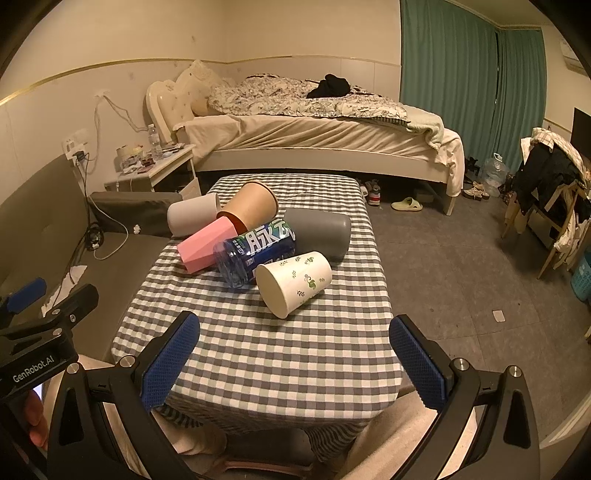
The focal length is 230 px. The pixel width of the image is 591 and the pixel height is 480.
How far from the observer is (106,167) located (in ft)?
2.956

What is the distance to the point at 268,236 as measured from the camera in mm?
317

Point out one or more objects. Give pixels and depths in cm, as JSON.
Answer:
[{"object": "brown paper cup", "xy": [251, 207], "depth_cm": 37.2}, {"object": "pink faceted cup", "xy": [205, 246], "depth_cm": 32.7}, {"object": "white cup", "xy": [190, 218], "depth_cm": 38.5}, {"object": "checked table", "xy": [280, 355], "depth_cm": 24.6}, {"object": "blue bottle", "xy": [258, 249], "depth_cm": 30.1}, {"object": "grey cup", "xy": [321, 233], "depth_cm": 33.3}]

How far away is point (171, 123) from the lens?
4.061 feet

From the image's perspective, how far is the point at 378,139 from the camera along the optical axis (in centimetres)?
118.7

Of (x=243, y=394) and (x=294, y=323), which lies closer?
(x=243, y=394)

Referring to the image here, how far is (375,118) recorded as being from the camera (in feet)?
3.617

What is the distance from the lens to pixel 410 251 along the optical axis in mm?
1127

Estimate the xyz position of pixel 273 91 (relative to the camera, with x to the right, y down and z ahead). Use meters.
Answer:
(-0.183, -1.290, 1.543)

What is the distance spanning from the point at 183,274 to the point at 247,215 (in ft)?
0.481

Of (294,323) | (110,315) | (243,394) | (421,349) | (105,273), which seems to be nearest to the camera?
(421,349)

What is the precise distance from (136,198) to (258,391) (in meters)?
0.870

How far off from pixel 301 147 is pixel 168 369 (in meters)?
1.361

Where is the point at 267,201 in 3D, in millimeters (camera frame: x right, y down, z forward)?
(-49, -83, 394)

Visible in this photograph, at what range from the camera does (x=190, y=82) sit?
137.0 cm

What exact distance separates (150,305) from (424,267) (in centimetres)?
115.3

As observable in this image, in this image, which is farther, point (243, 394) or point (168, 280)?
point (168, 280)

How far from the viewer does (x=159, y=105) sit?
1.107 m
